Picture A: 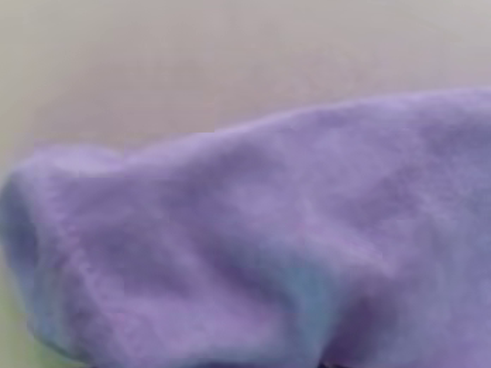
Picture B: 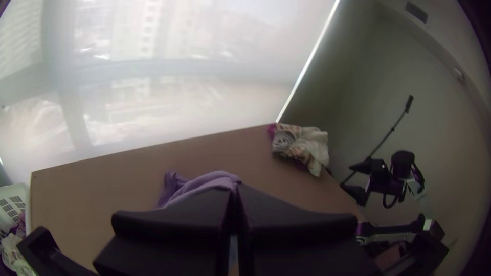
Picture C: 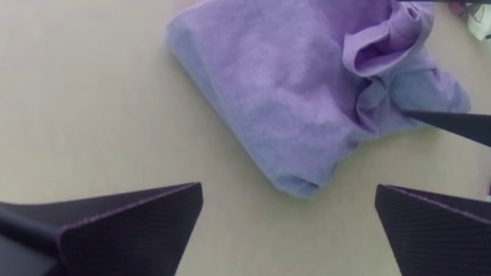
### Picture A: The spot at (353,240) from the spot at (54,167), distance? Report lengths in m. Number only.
0.063

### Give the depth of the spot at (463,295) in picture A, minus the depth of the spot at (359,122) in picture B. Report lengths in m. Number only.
-1.261

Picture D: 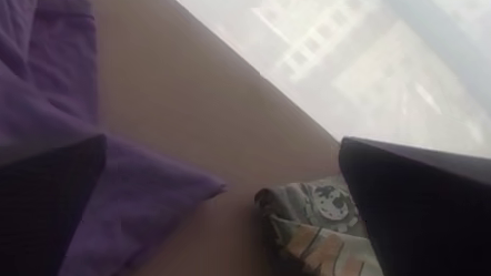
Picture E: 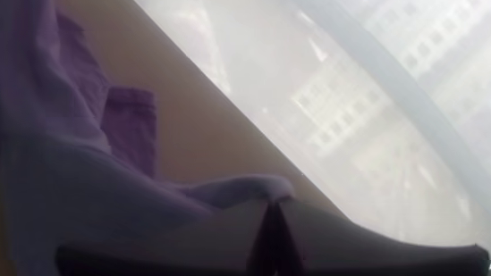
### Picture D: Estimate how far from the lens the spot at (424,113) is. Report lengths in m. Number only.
0.682

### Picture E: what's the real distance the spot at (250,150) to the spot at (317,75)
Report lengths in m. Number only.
0.293

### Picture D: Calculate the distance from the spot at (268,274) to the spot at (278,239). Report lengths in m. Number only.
0.039

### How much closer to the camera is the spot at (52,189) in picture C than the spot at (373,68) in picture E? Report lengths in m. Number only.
0.422

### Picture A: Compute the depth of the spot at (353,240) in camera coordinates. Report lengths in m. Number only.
0.103

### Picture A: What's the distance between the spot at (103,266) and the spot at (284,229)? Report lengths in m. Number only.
0.037

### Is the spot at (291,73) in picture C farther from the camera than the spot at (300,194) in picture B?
no

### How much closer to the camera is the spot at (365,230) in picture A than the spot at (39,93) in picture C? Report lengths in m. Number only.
0.057

